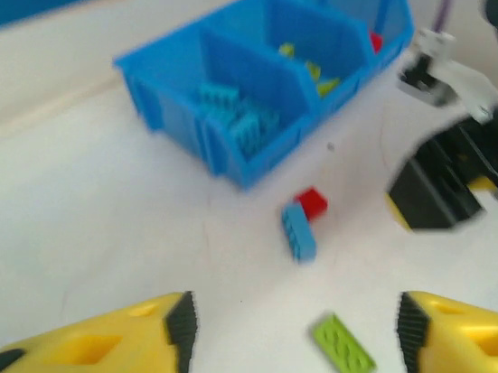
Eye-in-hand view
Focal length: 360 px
gap between jaw tips and the lime green lego at [346, 354]? No need to be exact.
29 centimeters.

Robot self-check: advance 60 centimeters in gripper direction; still short of the red lego at [314, 204]?
No.

how far sideways is the red lego at [314, 204] from the tool tip
No need to be exact.
Right 3 centimeters.

